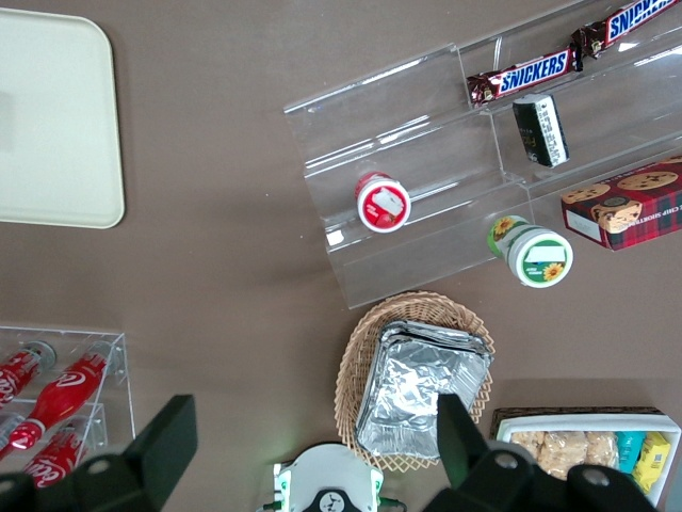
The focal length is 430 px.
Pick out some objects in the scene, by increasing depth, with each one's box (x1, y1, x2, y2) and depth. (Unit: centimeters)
- white jar: [488, 215, 573, 288], 37.8 cm
- red white small jar: [355, 172, 411, 234], 41.7 cm
- black white small box: [513, 94, 569, 167], 42.0 cm
- chocolate bar: [467, 48, 574, 106], 47.4 cm
- silver foil package: [356, 321, 492, 459], 56.7 cm
- clear bottle rack: [285, 0, 682, 307], 57.4 cm
- round wicker basket: [335, 291, 494, 473], 61.8 cm

